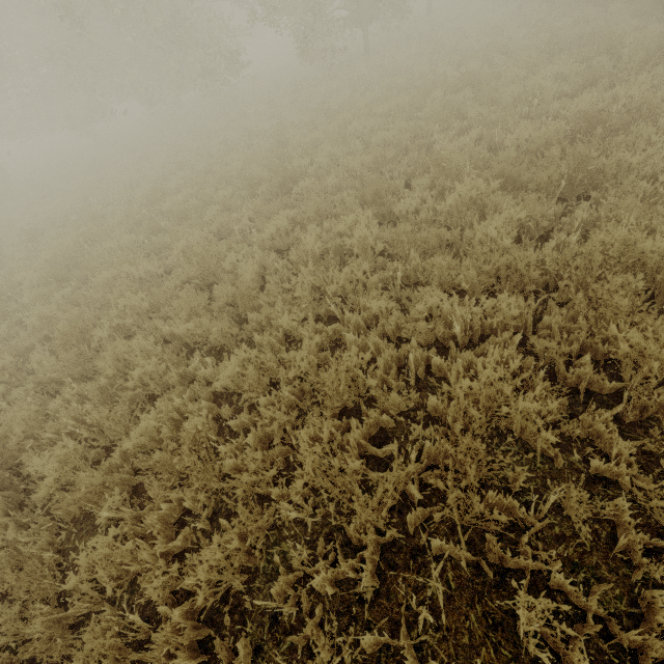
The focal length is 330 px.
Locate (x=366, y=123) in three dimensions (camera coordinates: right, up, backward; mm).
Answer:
(949, 5678, -9062)

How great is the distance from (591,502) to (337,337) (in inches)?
116

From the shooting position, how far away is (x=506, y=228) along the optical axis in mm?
4316

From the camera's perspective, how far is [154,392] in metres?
4.65

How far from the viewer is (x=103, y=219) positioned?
9.88m

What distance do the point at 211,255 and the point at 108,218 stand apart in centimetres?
574

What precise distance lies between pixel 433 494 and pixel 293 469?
1378 mm

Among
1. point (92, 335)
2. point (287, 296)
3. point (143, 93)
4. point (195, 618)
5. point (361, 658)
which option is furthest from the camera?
point (143, 93)

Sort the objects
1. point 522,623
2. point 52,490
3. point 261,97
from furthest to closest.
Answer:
point 261,97 → point 52,490 → point 522,623

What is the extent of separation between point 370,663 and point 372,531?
0.79 meters

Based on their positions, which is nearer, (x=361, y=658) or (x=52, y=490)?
(x=361, y=658)

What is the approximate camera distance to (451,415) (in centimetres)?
304

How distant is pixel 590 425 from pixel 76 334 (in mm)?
7116

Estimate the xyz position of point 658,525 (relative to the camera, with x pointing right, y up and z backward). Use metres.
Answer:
(2.33, -1.38, -2.37)

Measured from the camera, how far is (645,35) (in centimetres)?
769

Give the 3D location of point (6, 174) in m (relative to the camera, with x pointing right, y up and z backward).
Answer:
(-18.37, 8.88, -18.75)

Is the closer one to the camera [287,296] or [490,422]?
[490,422]

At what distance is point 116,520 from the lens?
3551mm

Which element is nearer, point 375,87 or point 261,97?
point 375,87

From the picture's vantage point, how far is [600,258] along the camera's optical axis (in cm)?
337

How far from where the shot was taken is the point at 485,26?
48.8 ft

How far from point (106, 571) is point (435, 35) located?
2109 cm

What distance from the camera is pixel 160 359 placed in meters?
4.77
